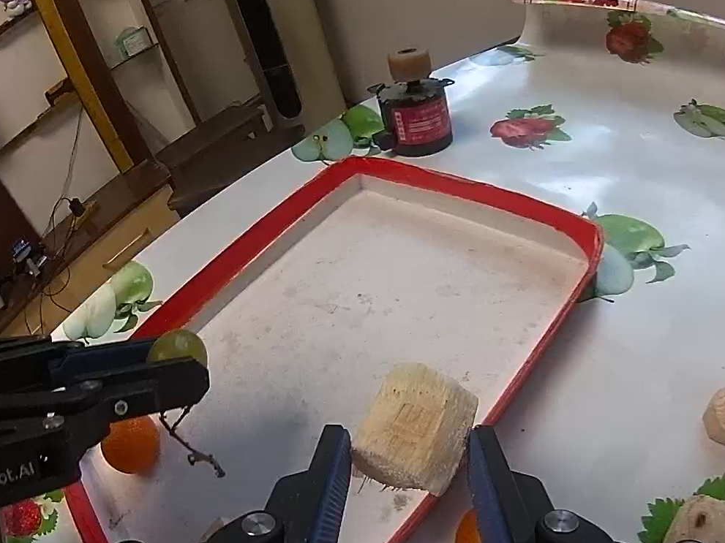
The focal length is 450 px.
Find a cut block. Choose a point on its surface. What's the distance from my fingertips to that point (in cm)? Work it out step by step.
Where the fingertips would meet: pixel (409, 446), depth ≈ 12.9 cm
Cut block: pixel (415, 438), depth ≈ 11.4 cm
Forward = object depth - fingertip depth = 11.4 - 12.9 = -1.5 cm
Right of the fingertips ≈ 0.1 cm
Down from the fingertips ≈ -0.7 cm
Total distance = sqrt(forward^2 + right^2 + down^2) = sqrt((-1.5)^2 + 0.1^2 + (-0.7)^2) = 1.7 cm
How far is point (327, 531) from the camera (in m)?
0.09
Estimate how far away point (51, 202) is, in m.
1.52
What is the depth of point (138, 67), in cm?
149.1
